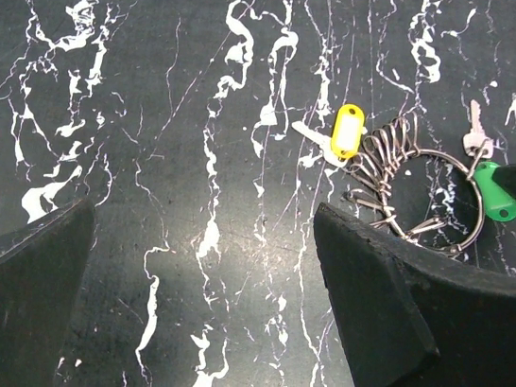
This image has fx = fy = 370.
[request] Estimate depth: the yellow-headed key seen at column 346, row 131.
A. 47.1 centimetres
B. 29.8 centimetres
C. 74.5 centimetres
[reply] B
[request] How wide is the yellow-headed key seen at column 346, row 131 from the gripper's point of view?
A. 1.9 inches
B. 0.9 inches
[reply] B
